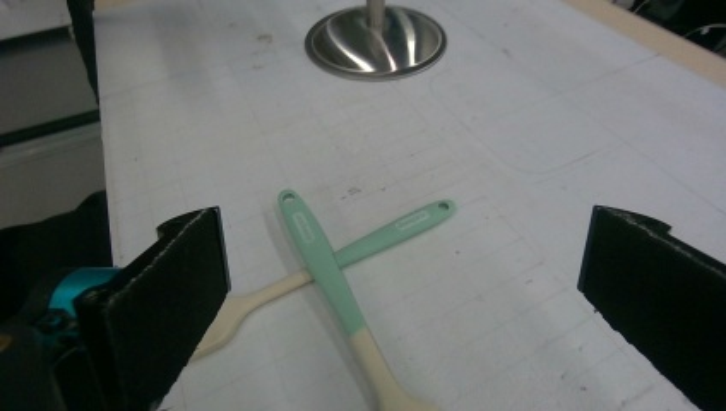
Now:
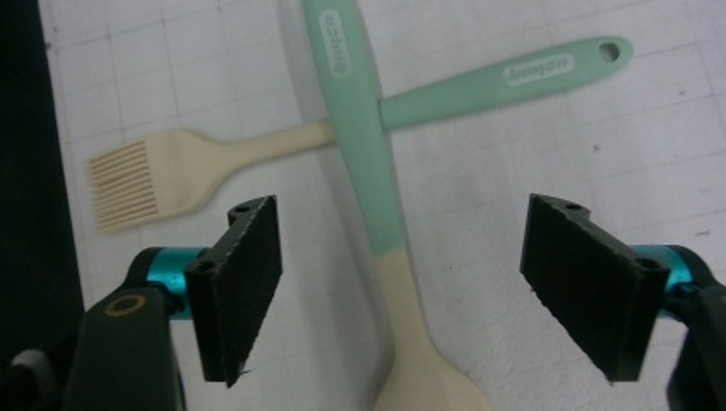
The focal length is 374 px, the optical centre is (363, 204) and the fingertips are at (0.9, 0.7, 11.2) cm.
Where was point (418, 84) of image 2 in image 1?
[352, 241]
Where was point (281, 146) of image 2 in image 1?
[278, 290]
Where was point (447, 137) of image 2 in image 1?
[376, 265]
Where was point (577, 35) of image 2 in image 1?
[427, 202]
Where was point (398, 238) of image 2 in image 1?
[361, 322]
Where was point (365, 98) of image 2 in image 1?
[325, 252]
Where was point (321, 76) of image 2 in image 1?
[298, 245]
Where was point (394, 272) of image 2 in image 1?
[364, 344]
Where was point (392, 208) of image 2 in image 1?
[354, 305]
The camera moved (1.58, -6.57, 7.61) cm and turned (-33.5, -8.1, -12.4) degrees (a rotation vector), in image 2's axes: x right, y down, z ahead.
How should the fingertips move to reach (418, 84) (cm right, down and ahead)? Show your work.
Match in image 1: (352, 241)
Lens distortion: small
With the camera's turn undone = (352, 241) rotated by (33.5, 8.1, 12.4) degrees = (426, 10)
Disparity in y = 10 − 84 = -74 px
Pixels from centre = 10 − 204 = -194 px
Depth = (focal length × move down − pixels from centre × move ahead) ÷ disparity = (374 × (-6.57) − (-194) × 7.61) ÷ (-74) = (-2457.18 − (-1476.34)) ÷ (-74) = -980.84 ÷ (-74) = 13.3 cm
Right of the camera = (x − centre x) × depth ÷ focal length = (418 − 363) × 13.3 ÷ 374 = 2.0 cm
Down from the camera = (y − centre y) × depth ÷ focal length = (84 − 204) × 13.3 ÷ 374 = -4.3 cm
Offset = (right, down, depth) − fingertips = (2.0, -4.3, 13.3) − (0.9, 0.7, 11.2) = (1.1, -5.0, 2.1) cm
Between the fingers? no
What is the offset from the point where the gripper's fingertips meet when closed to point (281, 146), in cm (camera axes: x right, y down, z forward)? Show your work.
Match in image 1: (278, 290)
Lens distortion: small
With the camera's turn undone = (278, 290) rotated by (33.5, 8.1, 12.4) degrees = (338, 50)
Disparity in y = 50 − 146 = -96 px
Pixels from centre = 50 − 204 = -154 px
Depth = (focal length × move down − pixels from centre × move ahead) ÷ disparity = (374 × (-6.57) − (-154) × 7.61) ÷ (-96) = (-2457.18 − (-1171.94)) ÷ (-96) = -1285.24 ÷ (-96) = 13.4 cm
Right of the camera = (x − centre x) × depth ÷ focal length = (281 − 363) × 13.4 ÷ 374 = -2.9 cm
Down from the camera = (y − centre y) × depth ÷ focal length = (146 − 204) × 13.4 ÷ 374 = -2.1 cm
Offset = (right, down, depth) − fingertips = (-2.9, -2.1, 13.4) − (0.9, 0.7, 11.2) = (-3.8, -2.8, 2.2) cm
Between the fingers? no
